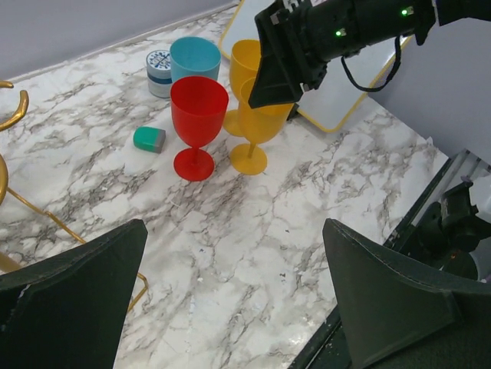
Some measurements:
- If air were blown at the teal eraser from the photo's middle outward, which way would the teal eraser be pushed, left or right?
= left
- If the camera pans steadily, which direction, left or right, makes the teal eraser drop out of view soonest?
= right
